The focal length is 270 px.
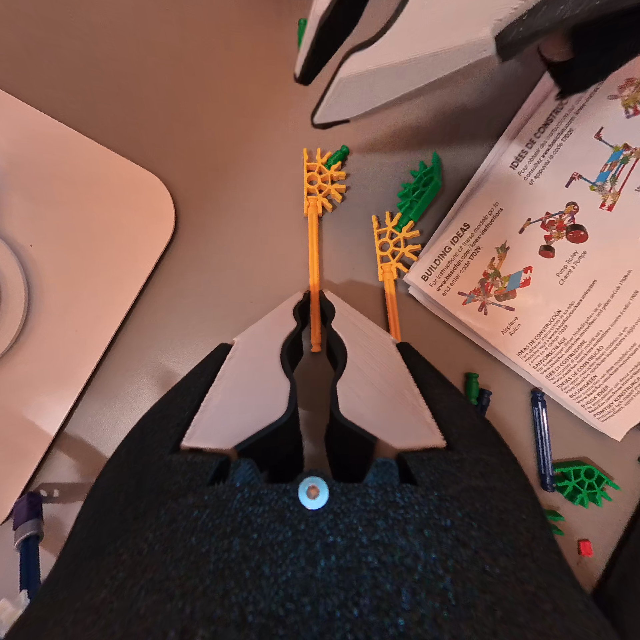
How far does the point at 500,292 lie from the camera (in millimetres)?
144

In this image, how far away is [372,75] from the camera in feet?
0.282

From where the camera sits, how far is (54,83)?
0.155 meters

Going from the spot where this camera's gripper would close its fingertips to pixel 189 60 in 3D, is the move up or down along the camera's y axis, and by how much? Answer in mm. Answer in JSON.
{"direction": "up", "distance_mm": 137}

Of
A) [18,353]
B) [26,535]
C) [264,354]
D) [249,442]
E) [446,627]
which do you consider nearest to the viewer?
[446,627]

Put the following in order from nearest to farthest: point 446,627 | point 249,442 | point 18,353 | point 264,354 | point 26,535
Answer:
point 446,627
point 249,442
point 264,354
point 26,535
point 18,353

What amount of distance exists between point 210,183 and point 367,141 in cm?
9.6

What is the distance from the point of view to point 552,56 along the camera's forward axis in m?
0.087

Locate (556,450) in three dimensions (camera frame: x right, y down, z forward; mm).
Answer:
(137, 76, 155)

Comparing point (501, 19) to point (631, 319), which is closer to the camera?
point (501, 19)

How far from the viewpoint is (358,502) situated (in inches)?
1.95

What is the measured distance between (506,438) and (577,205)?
135 millimetres

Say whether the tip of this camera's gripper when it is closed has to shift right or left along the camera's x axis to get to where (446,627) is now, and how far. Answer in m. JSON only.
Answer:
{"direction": "right", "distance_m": 0.017}

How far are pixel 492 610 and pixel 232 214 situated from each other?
173mm

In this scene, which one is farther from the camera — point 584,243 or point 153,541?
point 584,243

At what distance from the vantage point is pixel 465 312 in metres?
0.145

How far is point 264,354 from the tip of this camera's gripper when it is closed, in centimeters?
7.0

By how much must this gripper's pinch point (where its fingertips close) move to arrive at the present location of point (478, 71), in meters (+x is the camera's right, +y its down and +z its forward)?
(0.095, -0.133, 0.009)

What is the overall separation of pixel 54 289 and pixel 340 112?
0.173 m

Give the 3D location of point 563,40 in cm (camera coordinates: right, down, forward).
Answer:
(7.1, -8.2, 7.9)

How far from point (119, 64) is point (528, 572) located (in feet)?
0.874

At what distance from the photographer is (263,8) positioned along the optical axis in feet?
0.523

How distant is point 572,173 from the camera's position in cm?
14.8

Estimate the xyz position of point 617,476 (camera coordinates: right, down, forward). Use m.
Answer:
(0.172, 0.090, 0.155)

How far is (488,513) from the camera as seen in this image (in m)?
0.051

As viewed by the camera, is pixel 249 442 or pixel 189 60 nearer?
pixel 249 442

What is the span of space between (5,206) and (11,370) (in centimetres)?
9.1
